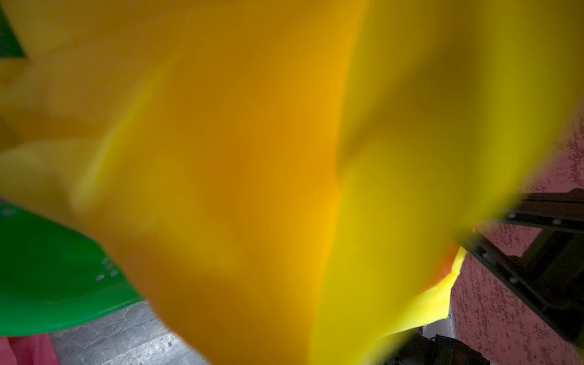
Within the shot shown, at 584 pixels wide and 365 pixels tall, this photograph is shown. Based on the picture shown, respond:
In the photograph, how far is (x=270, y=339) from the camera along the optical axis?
0.064 meters

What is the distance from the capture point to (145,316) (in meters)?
0.211

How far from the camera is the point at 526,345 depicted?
0.520 m

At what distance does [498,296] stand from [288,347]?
2.500 feet

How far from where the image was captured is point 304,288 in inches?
3.82

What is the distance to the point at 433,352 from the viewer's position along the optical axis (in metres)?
0.372

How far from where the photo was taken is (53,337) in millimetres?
174

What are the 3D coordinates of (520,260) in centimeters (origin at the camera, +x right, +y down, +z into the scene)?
(14.4, 4.7, 12.7)

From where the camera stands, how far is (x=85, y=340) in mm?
185

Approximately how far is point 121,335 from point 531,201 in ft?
1.112

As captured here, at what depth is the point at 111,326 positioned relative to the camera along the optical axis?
19.6 cm

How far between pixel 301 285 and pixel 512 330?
2.619 ft

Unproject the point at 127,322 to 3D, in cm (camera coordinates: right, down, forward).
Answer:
(-16.1, 13.2, 20.2)

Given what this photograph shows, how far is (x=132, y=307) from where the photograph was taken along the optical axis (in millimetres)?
206

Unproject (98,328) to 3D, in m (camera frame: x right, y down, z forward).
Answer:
(-0.179, 0.130, 0.191)
